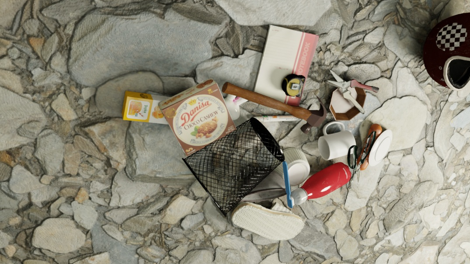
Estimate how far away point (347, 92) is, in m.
1.163
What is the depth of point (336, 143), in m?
1.185
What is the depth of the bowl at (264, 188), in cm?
114.7
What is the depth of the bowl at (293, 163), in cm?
119.6
